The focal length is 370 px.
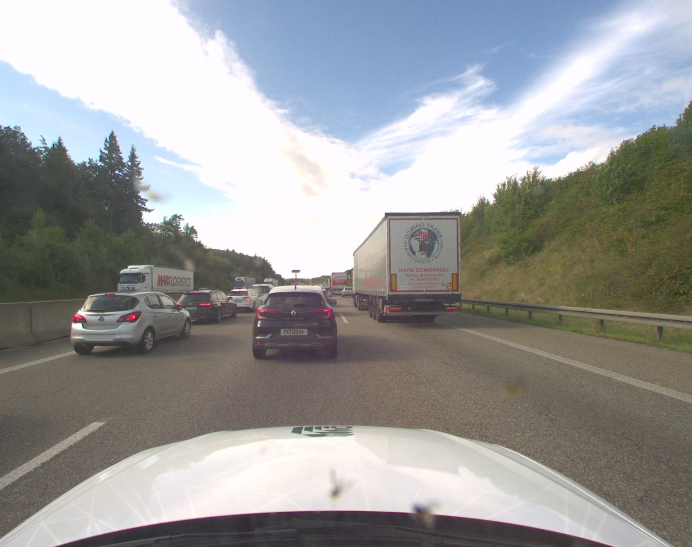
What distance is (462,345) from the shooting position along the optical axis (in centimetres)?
953

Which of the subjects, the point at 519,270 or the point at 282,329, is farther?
the point at 519,270

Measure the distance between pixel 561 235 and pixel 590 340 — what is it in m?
23.1

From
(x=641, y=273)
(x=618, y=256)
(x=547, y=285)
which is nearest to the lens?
(x=641, y=273)

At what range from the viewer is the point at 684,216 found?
1907cm

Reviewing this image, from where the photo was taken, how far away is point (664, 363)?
745cm

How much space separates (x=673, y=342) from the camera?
1003cm

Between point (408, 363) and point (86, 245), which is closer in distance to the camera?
point (408, 363)

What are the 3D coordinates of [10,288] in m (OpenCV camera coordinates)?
(-32.03, 1.41, 32.98)

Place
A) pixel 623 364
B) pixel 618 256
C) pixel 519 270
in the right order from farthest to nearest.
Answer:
pixel 519 270 → pixel 618 256 → pixel 623 364

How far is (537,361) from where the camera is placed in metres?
7.50

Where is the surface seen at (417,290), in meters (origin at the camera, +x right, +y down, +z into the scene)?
(2.37, 0.57, 12.94)

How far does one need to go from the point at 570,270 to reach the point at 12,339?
25984 mm

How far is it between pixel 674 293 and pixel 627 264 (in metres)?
3.08

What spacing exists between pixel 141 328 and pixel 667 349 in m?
11.8

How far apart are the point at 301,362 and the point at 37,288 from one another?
4350cm

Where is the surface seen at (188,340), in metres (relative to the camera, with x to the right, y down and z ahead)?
(-4.64, 1.93, 10.51)

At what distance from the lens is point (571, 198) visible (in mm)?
39158

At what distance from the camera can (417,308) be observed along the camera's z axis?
43.5ft

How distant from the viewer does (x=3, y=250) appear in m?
35.1

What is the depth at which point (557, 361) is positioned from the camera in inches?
297

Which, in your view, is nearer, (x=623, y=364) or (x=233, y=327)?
(x=623, y=364)

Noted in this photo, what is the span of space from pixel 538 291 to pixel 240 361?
20849mm
